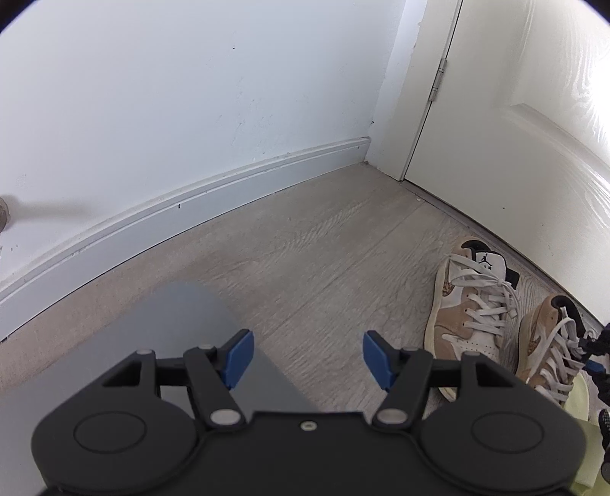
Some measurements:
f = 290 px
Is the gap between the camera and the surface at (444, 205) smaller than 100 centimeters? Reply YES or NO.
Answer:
YES
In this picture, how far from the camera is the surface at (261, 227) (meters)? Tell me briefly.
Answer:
From the viewpoint of this photo, the surface at (261, 227) is 0.408 meters away.
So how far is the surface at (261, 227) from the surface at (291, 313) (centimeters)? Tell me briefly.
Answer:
The distance of the surface at (261, 227) from the surface at (291, 313) is about 14.9 centimeters.
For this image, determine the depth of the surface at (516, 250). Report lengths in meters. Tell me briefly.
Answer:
Measured from the camera, the surface at (516, 250) is 0.519 meters away.
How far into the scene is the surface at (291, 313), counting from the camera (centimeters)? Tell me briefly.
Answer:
The surface at (291, 313) is at a depth of 31.7 centimeters.
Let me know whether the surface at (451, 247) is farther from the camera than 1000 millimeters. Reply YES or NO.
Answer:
NO
